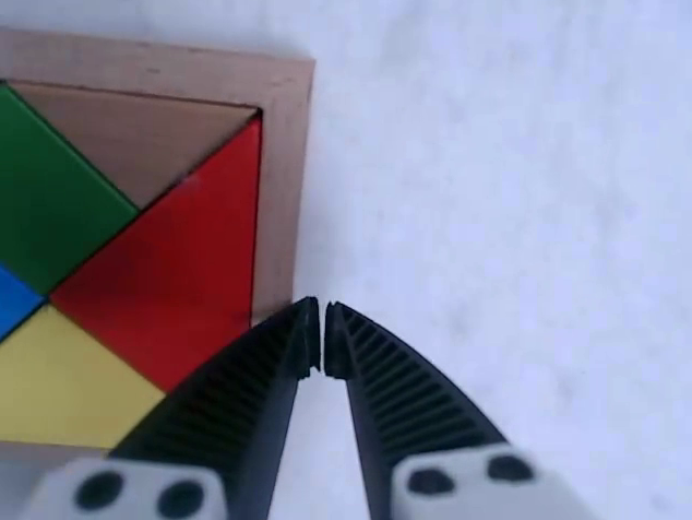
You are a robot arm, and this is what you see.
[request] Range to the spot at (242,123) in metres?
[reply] About 0.124 m.
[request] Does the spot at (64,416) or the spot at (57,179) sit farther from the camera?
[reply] The spot at (64,416).
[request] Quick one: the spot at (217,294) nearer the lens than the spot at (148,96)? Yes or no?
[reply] No.
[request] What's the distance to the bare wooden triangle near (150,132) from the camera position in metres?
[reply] About 0.126 m.
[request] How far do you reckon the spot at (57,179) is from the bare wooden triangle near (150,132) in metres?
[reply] About 0.029 m.
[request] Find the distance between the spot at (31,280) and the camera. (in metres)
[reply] About 0.143 m.
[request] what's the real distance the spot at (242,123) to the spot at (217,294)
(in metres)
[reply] About 0.049 m.
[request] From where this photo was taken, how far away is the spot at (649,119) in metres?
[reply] About 0.136 m.
